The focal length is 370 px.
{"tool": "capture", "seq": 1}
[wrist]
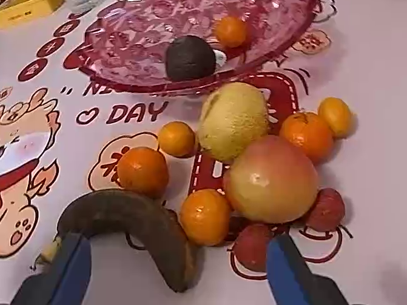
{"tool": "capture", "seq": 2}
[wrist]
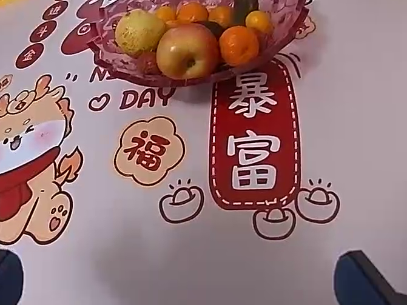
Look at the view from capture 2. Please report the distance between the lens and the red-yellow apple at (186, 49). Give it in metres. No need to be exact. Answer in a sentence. The camera is 0.37 metres from the red-yellow apple at (186, 49).
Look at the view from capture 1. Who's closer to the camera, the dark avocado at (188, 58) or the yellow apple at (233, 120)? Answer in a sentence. The yellow apple is in front.
